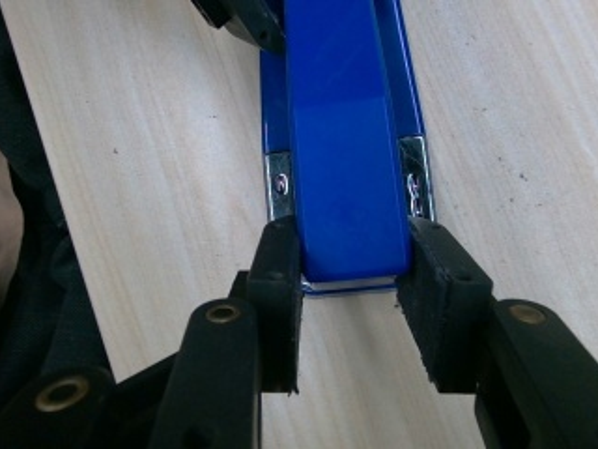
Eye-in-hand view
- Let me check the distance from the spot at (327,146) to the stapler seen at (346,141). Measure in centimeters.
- 0.4 cm
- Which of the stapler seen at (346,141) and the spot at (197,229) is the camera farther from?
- The spot at (197,229)
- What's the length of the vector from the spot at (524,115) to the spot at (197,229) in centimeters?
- 12.6 cm
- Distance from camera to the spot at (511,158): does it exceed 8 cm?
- Yes
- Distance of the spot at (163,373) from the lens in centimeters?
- 6.8 cm
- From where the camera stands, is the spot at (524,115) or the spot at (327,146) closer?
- The spot at (327,146)
